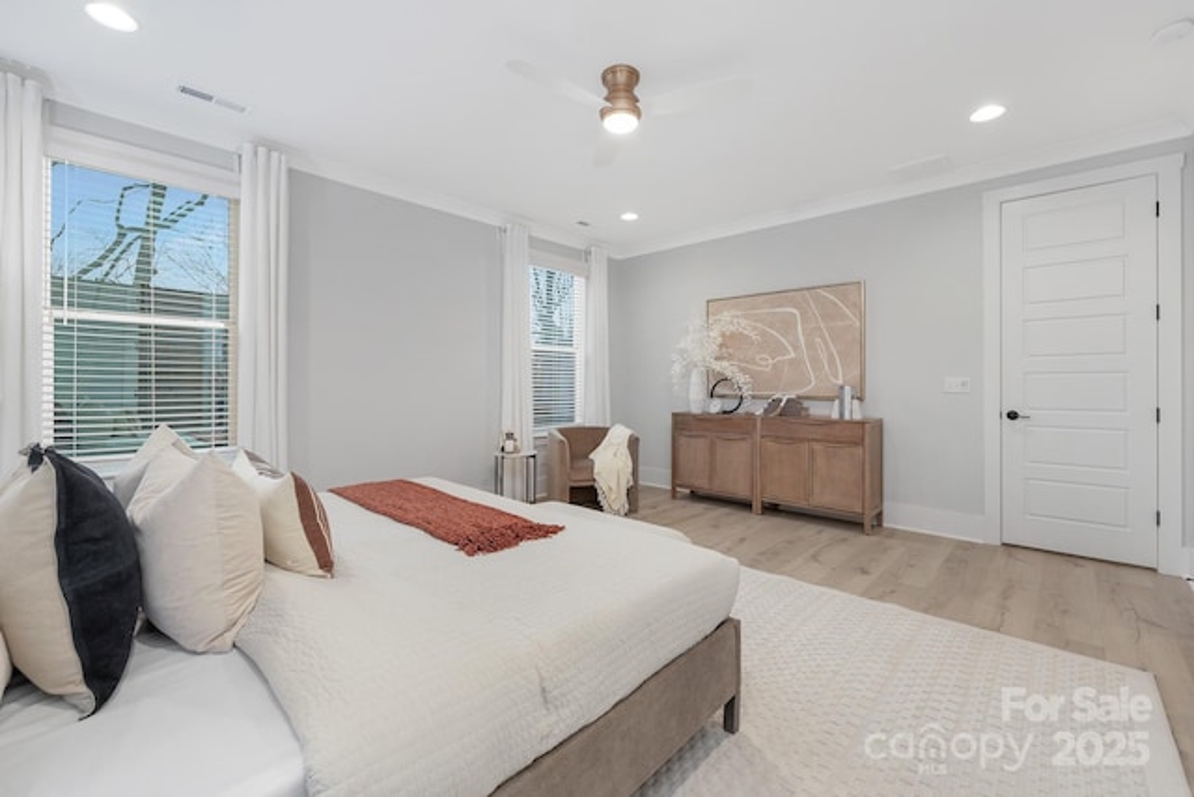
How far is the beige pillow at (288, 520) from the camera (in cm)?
144.4
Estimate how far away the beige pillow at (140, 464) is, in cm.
149.7
